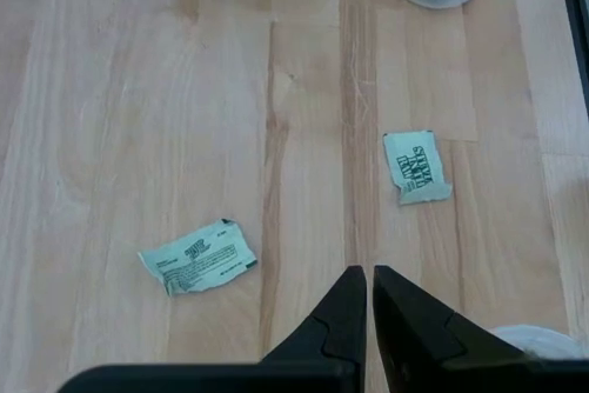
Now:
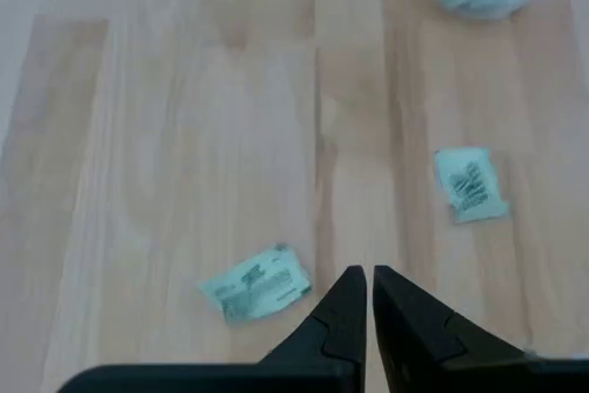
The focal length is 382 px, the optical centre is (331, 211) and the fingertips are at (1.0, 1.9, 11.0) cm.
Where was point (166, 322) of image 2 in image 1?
[104, 295]
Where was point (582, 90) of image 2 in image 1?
[525, 83]
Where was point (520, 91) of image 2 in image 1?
[467, 79]
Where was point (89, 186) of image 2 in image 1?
[20, 153]
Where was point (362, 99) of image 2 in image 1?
[315, 77]
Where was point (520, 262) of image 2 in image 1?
[459, 244]
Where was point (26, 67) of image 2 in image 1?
out of view
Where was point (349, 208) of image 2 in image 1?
[298, 186]
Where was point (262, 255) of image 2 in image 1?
[207, 229]
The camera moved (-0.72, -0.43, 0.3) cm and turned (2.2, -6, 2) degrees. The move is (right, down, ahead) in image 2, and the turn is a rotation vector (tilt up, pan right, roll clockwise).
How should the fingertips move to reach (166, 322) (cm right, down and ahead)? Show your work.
Match in image 1: (104, 295)
Lens distortion: small, but the parallax is too slight for a reliable depth
Depth ≈ 20.1 cm
Right of the camera = (x - centre x) × depth / focal length = (166 - 331) × 20.1 / 382 = -8.7 cm
Down from the camera = (y - centre y) × depth / focal length = (322 - 211) × 20.1 / 382 = 5.8 cm
From the fingertips = (right, down, depth) - fingertips = (-8.7, 5.8, 20.1) - (1.0, 1.9, 11.0) = (-9.7, 3.9, 9.1) cm
Is that point where the fingertips would close? no
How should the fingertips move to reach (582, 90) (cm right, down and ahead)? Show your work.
Match in image 1: (525, 83)
Lens distortion: small, but the parallax is too slight for a reliable depth
Depth ≈ 25.7 cm
Right of the camera ≈ 17.1 cm
Down from the camera ≈ -8.3 cm
From the fingertips = (right, down, depth) - fingertips = (17.1, -8.3, 25.7) - (1.0, 1.9, 11.0) = (16.1, -10.2, 14.7) cm
Is that point where the fingertips would close? no
